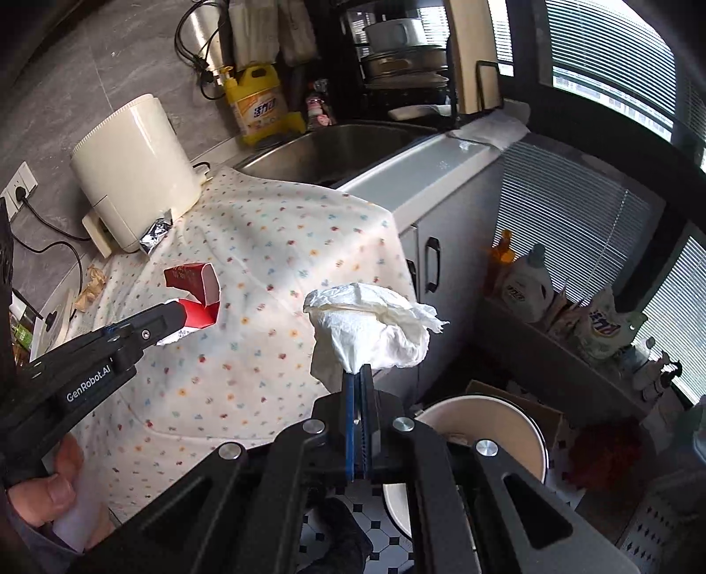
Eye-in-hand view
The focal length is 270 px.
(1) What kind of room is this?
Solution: A kitchen
(2) Range to the round bin at 498,418 (cm)? Leave out the unit.
Solution: 35
(3) Depth reading at point 358,280 (cm)? Leave out the unit.
Solution: 28
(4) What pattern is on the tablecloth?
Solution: It has small, scattered multicoloured motifs on a pale background.
(5) I want to know how far point 330,461 is from the camera. Answer in cm. Leave out the unit.
Solution: 7
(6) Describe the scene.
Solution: A black gripper holds a crumpled white tissue or cloth in front of a covered counter with a torn red packet and a cream appliance on it. Behind are a metal sink, a yellow bottle and a rack of cookware. To the right, a round bin stands on the floor near a ledge of bottles and windows with blinds.
(7) What's the z-distance of the white tissue at 370,327 from the camera (cm)? Leave out the unit.
Solution: 12
